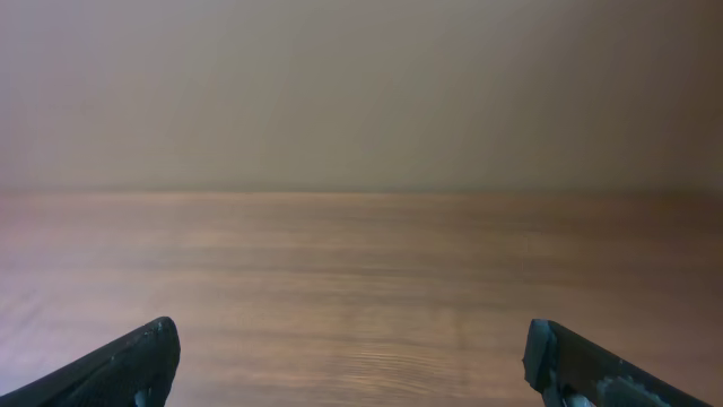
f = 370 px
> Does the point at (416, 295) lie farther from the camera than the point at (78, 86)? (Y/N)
N.
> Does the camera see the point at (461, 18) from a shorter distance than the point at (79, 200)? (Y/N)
Y.
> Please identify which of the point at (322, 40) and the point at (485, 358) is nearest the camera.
The point at (485, 358).
